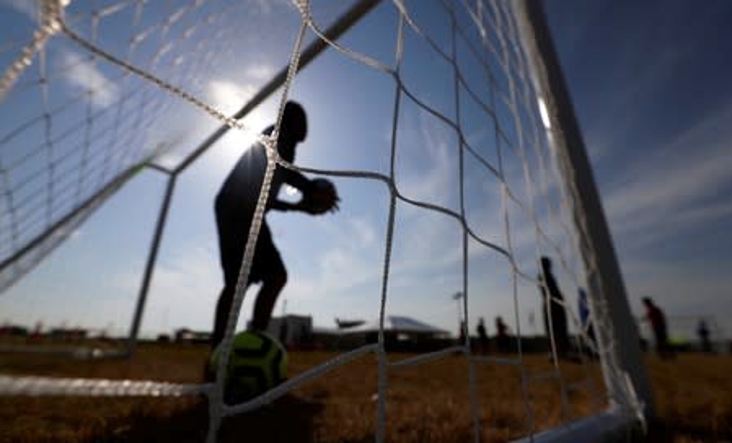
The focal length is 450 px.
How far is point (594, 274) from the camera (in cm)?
301.3
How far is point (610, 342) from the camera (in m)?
2.886
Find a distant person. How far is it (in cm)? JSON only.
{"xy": [243, 212], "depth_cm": 335.6}
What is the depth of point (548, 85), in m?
3.307
